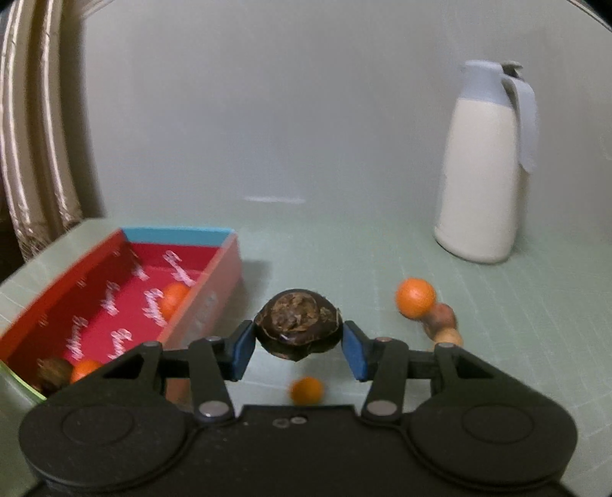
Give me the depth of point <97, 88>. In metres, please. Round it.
0.41m

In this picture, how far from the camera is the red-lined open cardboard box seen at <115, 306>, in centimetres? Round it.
26cm

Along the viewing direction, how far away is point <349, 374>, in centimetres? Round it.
20cm

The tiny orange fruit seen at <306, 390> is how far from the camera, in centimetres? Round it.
17cm

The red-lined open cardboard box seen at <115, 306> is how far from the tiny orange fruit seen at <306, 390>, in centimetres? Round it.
23cm

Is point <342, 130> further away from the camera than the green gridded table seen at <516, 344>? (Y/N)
Y

